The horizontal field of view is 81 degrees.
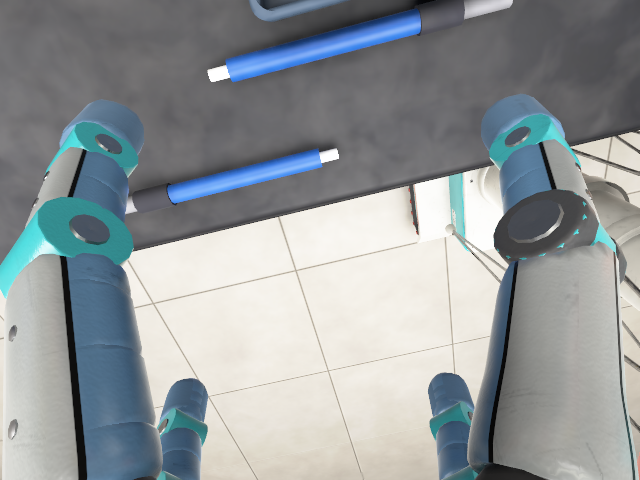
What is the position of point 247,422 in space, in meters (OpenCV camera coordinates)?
(-0.345, 0.869, 1.772)

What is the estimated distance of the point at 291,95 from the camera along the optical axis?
0.960 feet

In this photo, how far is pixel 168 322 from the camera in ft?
4.729

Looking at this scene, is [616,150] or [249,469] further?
[249,469]

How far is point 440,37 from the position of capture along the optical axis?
0.279 metres

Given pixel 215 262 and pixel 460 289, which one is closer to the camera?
pixel 215 262

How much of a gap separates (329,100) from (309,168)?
2.19 inches

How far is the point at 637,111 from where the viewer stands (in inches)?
12.48

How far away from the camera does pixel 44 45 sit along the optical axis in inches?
10.44

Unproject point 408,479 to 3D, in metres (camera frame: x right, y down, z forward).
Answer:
(0.503, 1.362, 2.117)

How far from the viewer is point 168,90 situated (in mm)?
285

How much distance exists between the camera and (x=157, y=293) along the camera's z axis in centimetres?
137.1

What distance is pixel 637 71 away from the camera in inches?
11.84

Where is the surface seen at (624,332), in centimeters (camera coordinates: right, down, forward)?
(133.9, 40.7, 163.7)

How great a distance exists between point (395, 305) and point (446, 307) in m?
0.211

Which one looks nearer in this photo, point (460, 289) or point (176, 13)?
point (176, 13)

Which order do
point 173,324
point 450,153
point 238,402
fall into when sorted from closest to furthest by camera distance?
point 450,153, point 173,324, point 238,402

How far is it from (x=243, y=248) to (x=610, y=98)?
1.124m

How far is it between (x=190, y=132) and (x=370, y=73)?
0.150 meters

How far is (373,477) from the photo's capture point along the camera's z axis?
2082 millimetres

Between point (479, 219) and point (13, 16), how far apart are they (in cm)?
101.7

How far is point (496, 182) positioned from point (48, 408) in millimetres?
967

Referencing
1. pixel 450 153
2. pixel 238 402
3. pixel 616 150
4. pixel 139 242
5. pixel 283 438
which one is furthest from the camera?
pixel 283 438
